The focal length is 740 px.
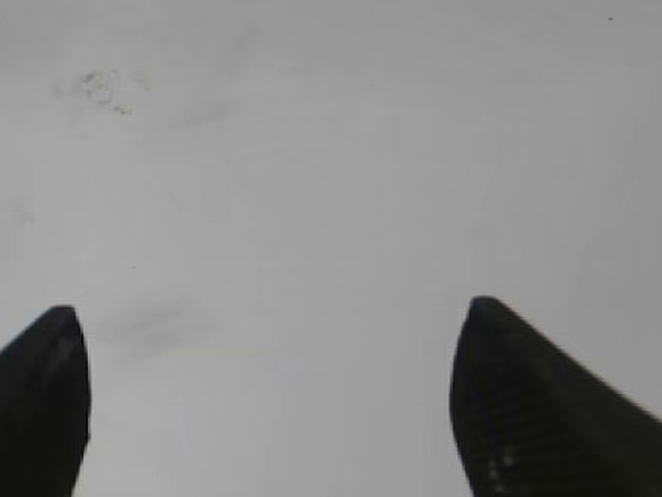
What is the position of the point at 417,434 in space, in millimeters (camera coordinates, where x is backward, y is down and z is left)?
(-346, 84, -39)

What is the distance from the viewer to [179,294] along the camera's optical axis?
0.387m

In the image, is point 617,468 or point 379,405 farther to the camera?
point 379,405

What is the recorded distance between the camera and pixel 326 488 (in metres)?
0.332

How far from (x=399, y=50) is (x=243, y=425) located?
27.1cm

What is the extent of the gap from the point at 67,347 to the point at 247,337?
0.888ft

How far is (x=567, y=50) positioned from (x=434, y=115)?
0.106m

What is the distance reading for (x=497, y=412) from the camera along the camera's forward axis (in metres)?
0.107

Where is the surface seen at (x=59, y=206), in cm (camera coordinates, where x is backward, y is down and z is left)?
(-41.9, -2.4, 15.6)

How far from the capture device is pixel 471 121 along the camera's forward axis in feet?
1.496

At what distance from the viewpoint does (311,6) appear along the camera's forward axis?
517mm

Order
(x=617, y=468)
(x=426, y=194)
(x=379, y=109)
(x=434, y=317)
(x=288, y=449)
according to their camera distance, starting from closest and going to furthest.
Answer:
(x=617, y=468) → (x=288, y=449) → (x=434, y=317) → (x=426, y=194) → (x=379, y=109)

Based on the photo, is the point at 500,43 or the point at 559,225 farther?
the point at 500,43

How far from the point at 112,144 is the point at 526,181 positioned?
24.6cm

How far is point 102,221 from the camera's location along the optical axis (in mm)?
413

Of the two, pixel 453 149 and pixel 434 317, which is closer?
pixel 434 317

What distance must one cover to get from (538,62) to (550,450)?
431 mm

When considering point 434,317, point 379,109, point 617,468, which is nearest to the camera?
point 617,468

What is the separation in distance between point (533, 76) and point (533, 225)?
117 mm

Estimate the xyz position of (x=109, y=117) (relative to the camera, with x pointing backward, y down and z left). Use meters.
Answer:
(-0.458, -0.083, 0.139)

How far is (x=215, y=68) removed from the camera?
483 millimetres

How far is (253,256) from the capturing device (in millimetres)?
400

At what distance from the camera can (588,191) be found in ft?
1.394
